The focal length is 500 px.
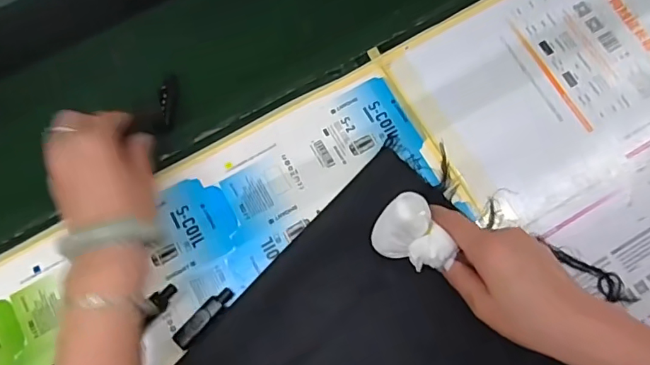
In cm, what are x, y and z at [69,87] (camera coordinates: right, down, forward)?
(-27.2, -10.1, 52.8)

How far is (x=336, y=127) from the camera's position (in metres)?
0.443

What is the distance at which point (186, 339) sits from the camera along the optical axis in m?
0.389

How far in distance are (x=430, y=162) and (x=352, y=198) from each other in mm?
77

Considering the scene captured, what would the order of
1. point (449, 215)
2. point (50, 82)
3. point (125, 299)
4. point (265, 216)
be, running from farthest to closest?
point (50, 82), point (265, 216), point (449, 215), point (125, 299)

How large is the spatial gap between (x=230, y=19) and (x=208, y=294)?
1.078 ft

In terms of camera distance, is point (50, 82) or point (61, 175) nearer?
point (61, 175)

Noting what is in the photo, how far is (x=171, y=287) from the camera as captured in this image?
40.3 cm

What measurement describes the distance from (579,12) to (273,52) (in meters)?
0.325

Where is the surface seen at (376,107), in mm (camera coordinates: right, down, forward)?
(46, -68, 448)

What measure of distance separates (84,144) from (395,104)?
0.843ft

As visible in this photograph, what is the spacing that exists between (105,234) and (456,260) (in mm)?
250

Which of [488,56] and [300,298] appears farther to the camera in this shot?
[488,56]

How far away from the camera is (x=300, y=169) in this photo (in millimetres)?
434

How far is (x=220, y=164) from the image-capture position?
438 millimetres

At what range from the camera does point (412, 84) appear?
45.2 cm

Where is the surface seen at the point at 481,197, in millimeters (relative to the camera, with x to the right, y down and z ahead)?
(134, 13, 424)

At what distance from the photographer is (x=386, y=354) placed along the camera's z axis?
374mm

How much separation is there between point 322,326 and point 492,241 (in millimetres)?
143

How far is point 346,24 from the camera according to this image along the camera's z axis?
0.567 meters

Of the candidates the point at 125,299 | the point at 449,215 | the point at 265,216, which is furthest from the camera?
the point at 265,216

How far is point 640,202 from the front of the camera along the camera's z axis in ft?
1.385

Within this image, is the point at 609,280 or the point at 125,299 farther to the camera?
the point at 609,280
